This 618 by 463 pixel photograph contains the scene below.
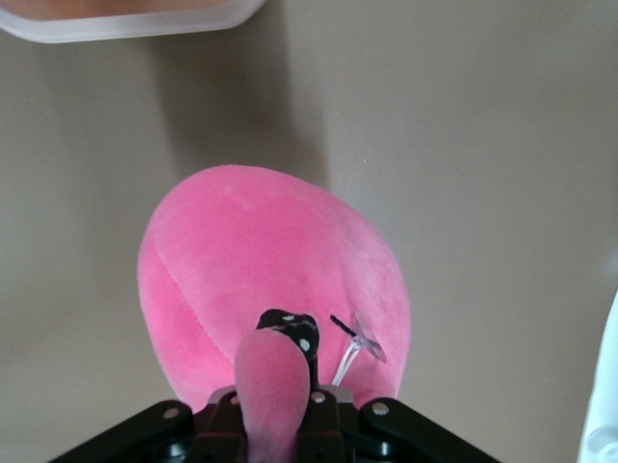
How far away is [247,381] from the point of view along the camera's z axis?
108mm

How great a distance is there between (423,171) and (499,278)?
0.193 m

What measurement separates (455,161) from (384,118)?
105 mm

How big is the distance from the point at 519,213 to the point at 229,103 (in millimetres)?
392

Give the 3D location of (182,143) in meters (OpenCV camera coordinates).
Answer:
(-0.153, -0.107, 0.442)

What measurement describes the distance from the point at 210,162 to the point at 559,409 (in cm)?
65.3

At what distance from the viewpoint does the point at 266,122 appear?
1.440 ft

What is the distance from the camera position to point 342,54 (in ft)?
1.379

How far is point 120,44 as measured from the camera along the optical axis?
407 mm

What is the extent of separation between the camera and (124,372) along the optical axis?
0.534m

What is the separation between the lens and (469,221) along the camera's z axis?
488mm

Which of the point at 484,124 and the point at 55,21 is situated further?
the point at 484,124

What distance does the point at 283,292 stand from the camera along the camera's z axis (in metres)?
0.271

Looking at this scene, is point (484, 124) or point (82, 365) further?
point (82, 365)

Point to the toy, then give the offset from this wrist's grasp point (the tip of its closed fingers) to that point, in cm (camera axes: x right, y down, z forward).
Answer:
[271, 261], offset (-1.9, -3.8, 12.2)

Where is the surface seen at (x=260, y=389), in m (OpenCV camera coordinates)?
(-0.014, 0.044, 0.105)

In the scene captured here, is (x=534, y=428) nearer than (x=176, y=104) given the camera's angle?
No

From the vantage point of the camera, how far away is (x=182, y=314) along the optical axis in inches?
11.14
